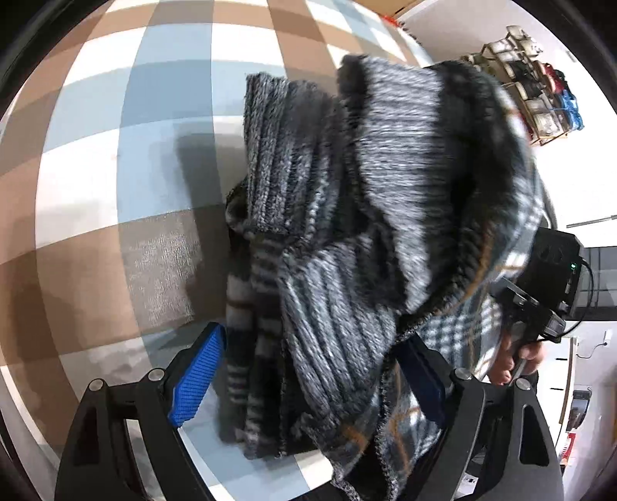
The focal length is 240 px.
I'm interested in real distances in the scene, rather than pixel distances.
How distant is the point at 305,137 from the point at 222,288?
0.079 metres

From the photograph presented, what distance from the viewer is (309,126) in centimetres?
7.4

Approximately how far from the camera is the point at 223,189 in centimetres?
11.3

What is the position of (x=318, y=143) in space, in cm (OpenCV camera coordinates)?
(0.3, -4.1, 7.5)

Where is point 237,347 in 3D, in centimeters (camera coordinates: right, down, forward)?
(-3.4, 4.0, 10.7)

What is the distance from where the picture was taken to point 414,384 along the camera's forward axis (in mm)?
78

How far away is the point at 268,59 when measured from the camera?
0.124 m

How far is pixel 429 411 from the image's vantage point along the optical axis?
6.4 centimetres

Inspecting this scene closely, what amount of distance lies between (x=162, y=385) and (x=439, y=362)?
96mm

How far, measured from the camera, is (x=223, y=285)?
4.45 inches

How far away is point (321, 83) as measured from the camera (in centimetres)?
14.6

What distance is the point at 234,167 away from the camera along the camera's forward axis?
0.116 metres
